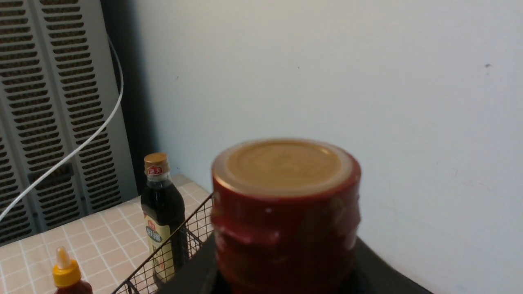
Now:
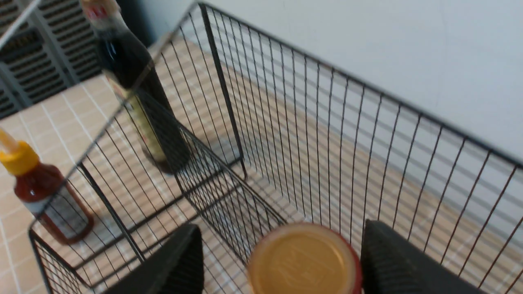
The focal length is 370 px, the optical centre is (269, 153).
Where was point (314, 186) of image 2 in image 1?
out of view
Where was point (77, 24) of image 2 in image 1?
[103, 163]
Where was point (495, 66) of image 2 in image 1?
[428, 236]
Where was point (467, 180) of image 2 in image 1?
out of view
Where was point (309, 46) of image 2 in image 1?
hidden
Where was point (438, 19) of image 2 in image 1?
[389, 200]
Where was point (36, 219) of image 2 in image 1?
out of view
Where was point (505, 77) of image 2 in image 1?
[435, 244]
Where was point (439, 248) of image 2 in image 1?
out of view
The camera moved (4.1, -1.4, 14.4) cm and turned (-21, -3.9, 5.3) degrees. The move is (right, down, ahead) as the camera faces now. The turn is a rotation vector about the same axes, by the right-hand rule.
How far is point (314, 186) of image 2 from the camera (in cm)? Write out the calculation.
Match in image 1: out of view, so can't triangulate
Depth ≈ 50.8 cm
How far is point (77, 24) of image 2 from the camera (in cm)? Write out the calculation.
Match in image 1: (103, 163)
Lens distortion: small
With the camera's turn undone = (103, 163) rotated by (21, 3.9, -5.3) degrees = (120, 39)
Disparity in x = 120 - 77 = 43 px
Pixels from centre = 120 - 269 = -149 px
Depth = (focal length * move right - pixels from centre * move ahead) / disparity = (370 * 4.1 - (-149) * 14.4) / 43 = (1517 - (-2145.6)) / 43 = 3662.6 / 43 = 85.2 cm
